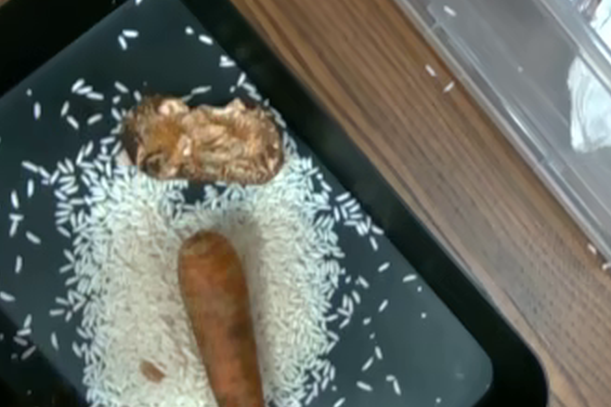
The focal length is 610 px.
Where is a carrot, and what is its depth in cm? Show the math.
Position in the image: (212, 277)
Endpoints: (209, 380), (259, 367)
Size in pixels = √((259 − 209)² + (380 − 367)²) = 52 px
Actual size ≈ 2.1 cm
Distance = focal length × actual size ÷ size in pixels = 610 × 2.1 ÷ 52 = 24.6 cm
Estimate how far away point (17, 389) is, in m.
0.257
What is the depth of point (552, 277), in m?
0.299
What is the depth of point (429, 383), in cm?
28.3
